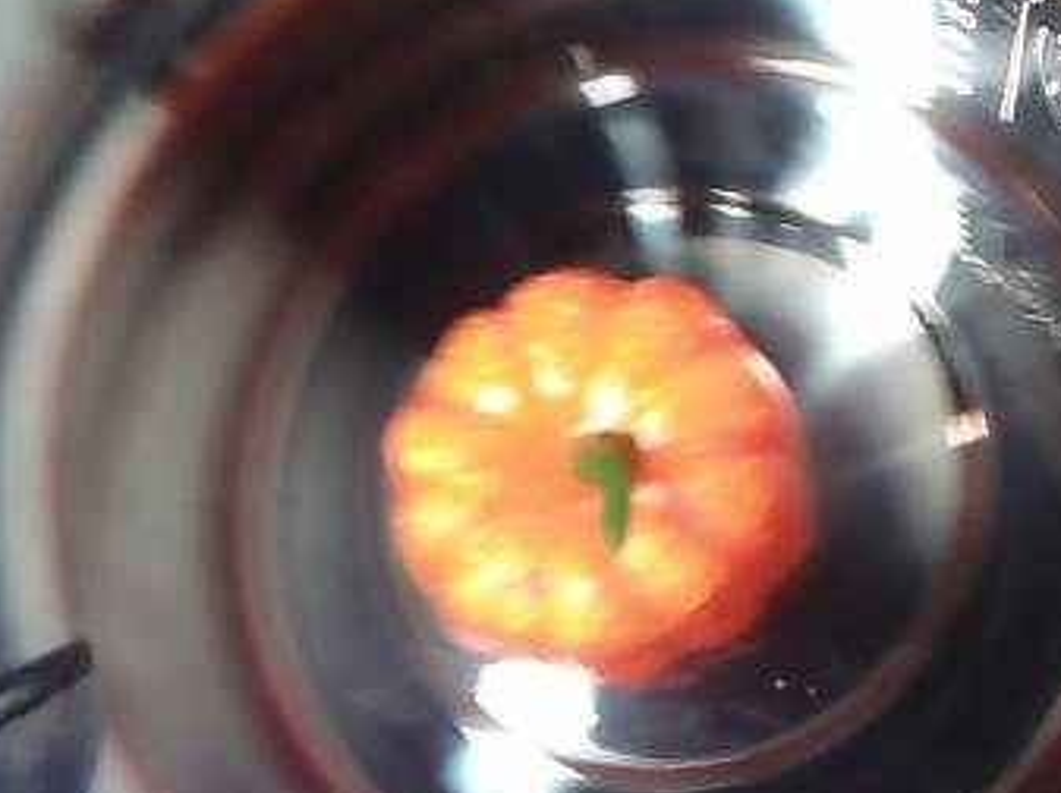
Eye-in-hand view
**Question:** Quick check: width of the orange pumpkin, in centimeters? Just the number.
**Answer:** 7.4

**Question:** what is distance of the orange pumpkin to the camera
Measure in centimeters. Just the number.
**Answer:** 24.5

